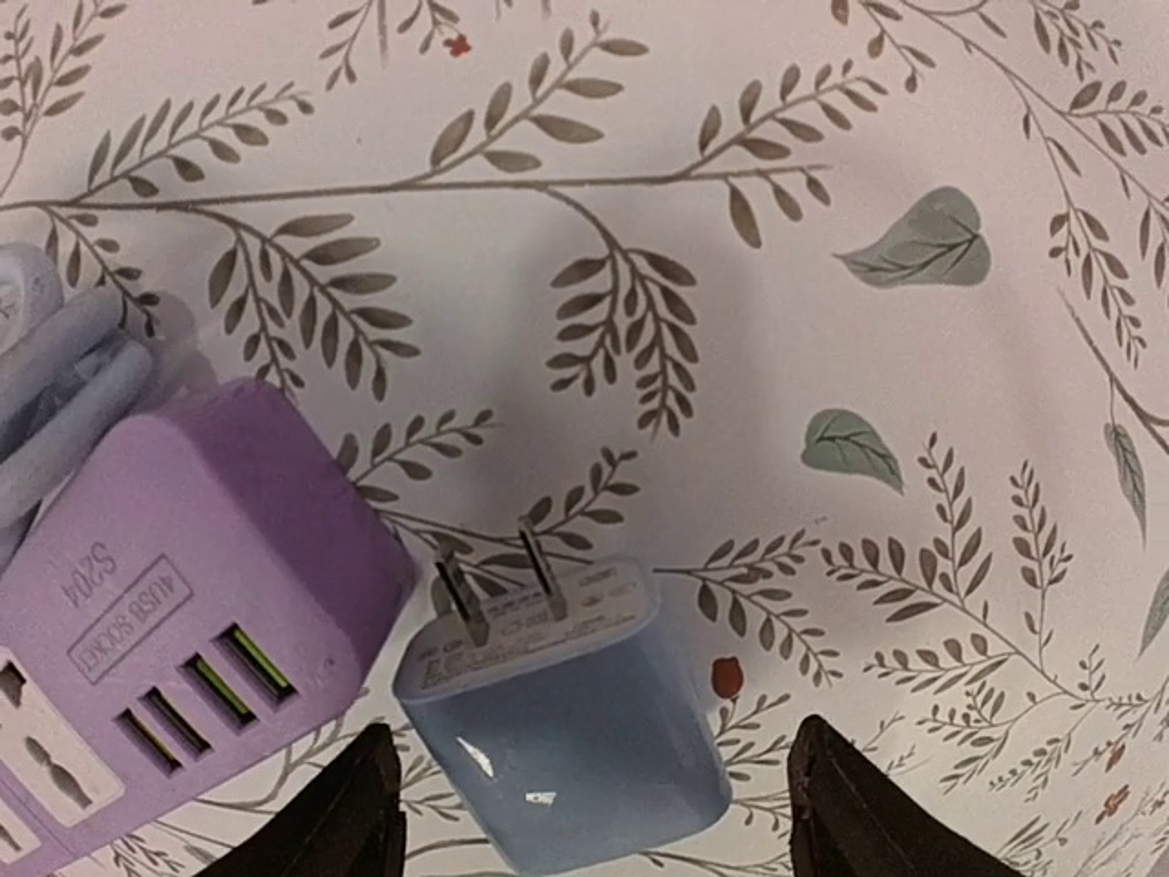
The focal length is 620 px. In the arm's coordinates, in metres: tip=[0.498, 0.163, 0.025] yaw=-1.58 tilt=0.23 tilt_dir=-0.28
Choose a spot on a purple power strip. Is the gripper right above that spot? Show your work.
Purple power strip: at (205, 598)
Going straight down, the gripper lands at: (594, 756)
Gap right in the image ≈ -0.051 m
Gap up in the image ≈ 0.038 m
Image right, in the arm's axes = (cos(yaw), sin(yaw)) = (cos(-1.58), sin(-1.58)) = (-0.009, -1.000)
Image up, in the arm's axes = (-sin(yaw), cos(yaw)) = (1.000, -0.009)
Move = gap right × image right + gap up × image up = -0.051 × (-0.009, -1.000) + 0.038 × (1.000, -0.009) = (0.038, 0.051) m
Target = tip + move = (0.498, 0.163) + (0.038, 0.051) = (0.536, 0.214) m
Length of the move = √(0.038² + 0.051²) = 0.064 m
Lined up (within 0.02 m)? 0.064 ≥ 0.02, so no
